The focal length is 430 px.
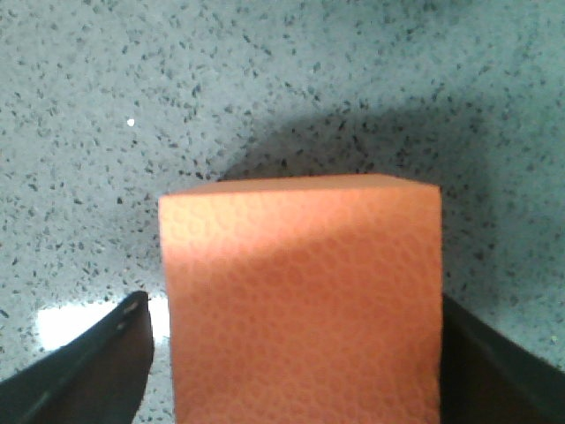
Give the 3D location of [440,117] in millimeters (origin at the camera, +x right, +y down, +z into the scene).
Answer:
(56, -30, 152)

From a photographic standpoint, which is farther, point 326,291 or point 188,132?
point 188,132

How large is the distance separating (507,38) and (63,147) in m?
0.159

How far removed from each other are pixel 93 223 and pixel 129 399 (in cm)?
7.6

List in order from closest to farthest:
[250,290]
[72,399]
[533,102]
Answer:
[72,399] → [250,290] → [533,102]

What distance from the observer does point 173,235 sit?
0.093 m

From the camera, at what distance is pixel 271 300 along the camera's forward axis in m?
0.094

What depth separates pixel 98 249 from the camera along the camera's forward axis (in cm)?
15.7

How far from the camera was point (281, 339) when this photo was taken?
0.310ft

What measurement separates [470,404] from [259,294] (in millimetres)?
47

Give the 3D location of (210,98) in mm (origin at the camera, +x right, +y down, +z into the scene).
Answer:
(-24, -36, 153)

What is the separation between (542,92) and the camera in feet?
0.496

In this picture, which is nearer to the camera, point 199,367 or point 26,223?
point 199,367

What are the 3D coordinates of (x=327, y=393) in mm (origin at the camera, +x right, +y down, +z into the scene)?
(10, 42, 95)

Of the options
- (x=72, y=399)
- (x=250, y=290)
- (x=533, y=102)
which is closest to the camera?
(x=72, y=399)

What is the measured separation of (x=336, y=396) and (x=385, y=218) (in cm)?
4.0

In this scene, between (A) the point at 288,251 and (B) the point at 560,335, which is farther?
(B) the point at 560,335

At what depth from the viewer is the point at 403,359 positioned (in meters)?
0.095

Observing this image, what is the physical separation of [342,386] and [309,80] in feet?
0.328

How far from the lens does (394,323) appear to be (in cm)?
9.4

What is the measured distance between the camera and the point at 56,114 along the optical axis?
154mm

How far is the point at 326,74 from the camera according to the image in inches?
5.97
